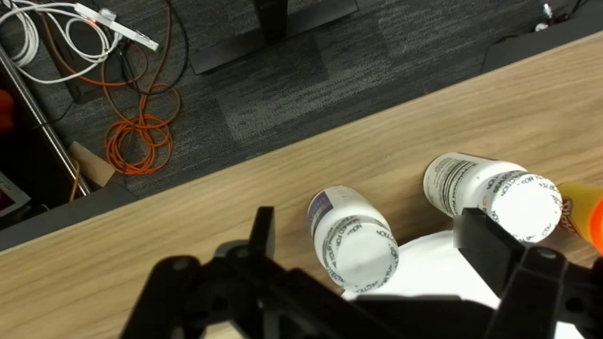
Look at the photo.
Prompt: Determine whether the spot at pixel <101, 92> is positioned at a distance of less than 0.6 meters from the camera. Return JSON.
Response: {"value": false}

Prompt: What's the camera's distance to the spot at pixel <53, 117>? I need it in m. Return JSON.
Response: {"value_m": 1.30}

Prompt: Give me the range from the camera to the spot at pixel <78, 68>. I need it in m. Return JSON.
Response: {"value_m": 1.28}

Prompt: Could you estimate how far the spot at pixel <85, 302> is from the camera? I need it in m. Return JSON.
Response: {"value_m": 0.27}

Prompt: i need the depth for the spot at pixel <320, 78>
I need it in m. Return JSON.
Response: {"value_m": 1.34}

